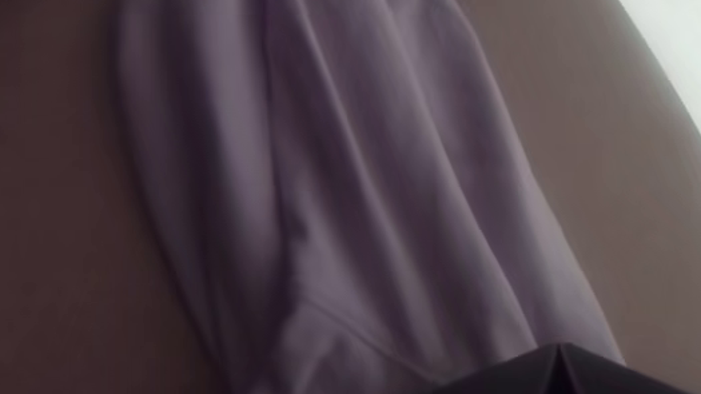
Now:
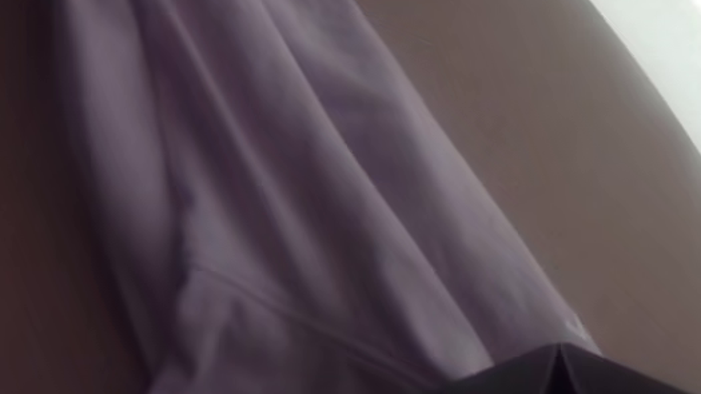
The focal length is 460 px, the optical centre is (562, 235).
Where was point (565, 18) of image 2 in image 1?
[587, 12]
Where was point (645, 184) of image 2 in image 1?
[658, 188]
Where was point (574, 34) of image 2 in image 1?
[596, 29]
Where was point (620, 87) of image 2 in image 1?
[638, 87]
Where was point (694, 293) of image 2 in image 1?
[699, 298]
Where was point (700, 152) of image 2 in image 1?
out of view
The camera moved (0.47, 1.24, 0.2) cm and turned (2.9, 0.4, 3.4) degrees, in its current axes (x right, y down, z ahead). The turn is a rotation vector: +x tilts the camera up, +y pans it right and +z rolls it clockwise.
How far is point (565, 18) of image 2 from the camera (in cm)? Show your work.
Same point in image 1: (587, 12)
Lens distortion: too large to triangulate
Depth ~ 30.0 cm
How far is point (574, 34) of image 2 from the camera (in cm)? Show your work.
Same point in image 1: (596, 29)
Lens distortion: too large to triangulate
Depth ~ 29.8 cm
